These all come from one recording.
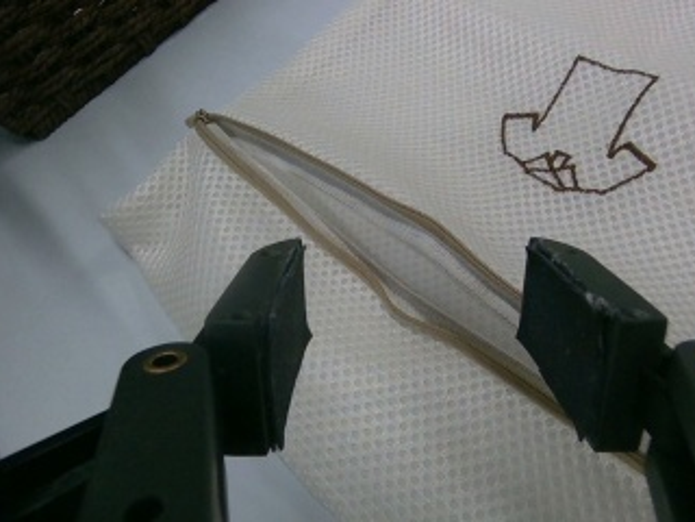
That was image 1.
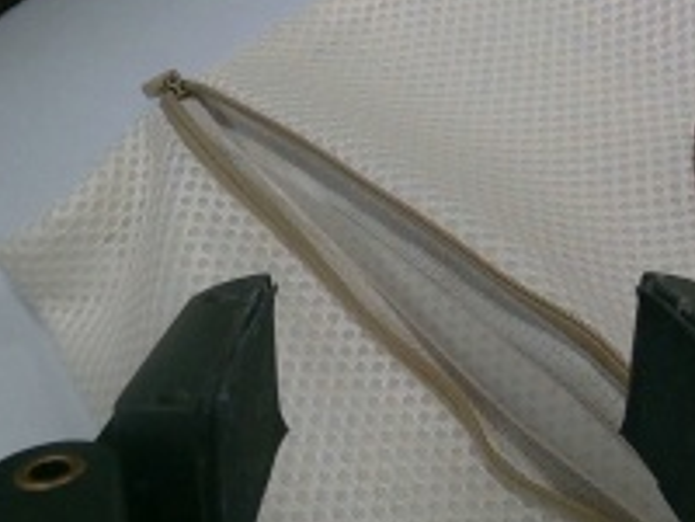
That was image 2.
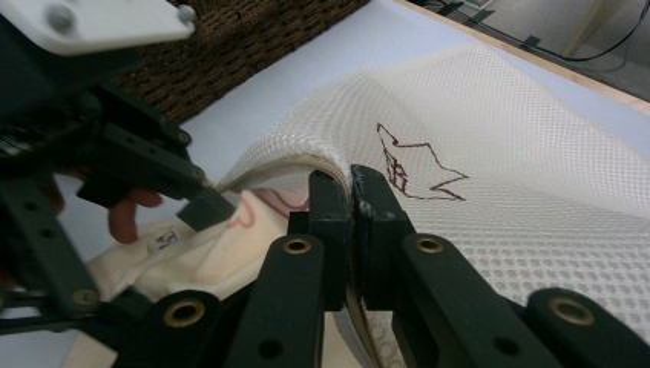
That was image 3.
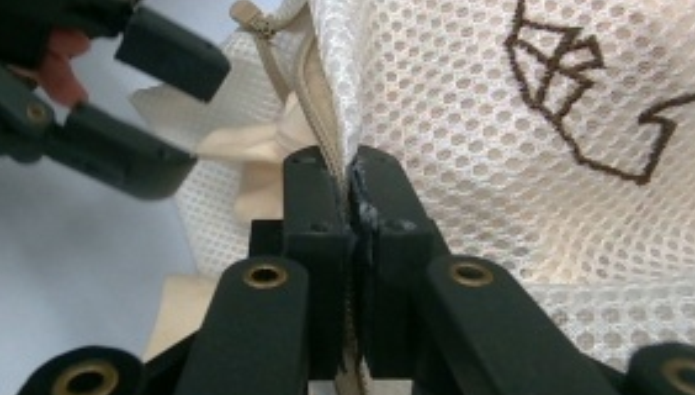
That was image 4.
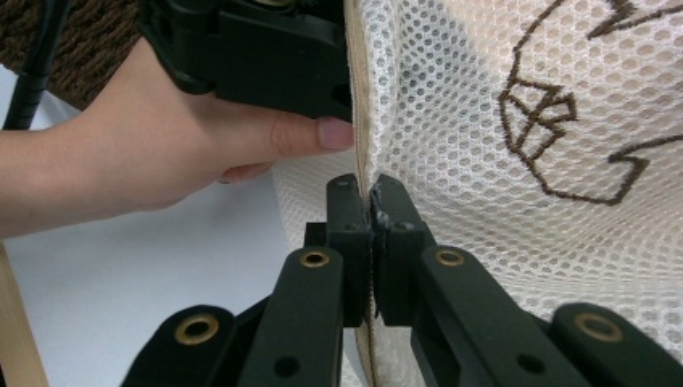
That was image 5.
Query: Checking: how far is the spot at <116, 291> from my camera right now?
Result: 226 mm
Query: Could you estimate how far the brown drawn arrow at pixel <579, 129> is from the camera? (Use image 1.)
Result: 183 mm
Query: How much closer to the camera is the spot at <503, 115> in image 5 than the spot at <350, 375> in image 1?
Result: 28 mm
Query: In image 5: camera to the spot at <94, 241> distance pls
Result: 249 mm
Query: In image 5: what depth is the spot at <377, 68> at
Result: 90 mm
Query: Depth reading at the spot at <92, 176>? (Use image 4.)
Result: 161 mm
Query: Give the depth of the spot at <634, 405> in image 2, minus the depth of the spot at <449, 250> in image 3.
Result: 27 mm
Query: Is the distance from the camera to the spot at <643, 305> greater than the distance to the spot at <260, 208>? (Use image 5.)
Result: no
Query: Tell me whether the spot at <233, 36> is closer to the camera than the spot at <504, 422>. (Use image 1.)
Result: no
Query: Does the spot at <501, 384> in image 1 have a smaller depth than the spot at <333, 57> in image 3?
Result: yes
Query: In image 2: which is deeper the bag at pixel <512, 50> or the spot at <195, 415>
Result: the bag at pixel <512, 50>
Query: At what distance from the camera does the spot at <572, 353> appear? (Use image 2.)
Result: 131 mm
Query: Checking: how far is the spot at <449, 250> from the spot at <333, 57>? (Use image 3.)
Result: 323 mm
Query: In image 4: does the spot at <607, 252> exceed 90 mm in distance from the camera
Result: yes
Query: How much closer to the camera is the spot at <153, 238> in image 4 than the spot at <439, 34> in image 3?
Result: 123 mm
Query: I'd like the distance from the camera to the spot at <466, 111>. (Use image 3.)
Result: 282 mm
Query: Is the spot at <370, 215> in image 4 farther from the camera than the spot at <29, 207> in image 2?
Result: no
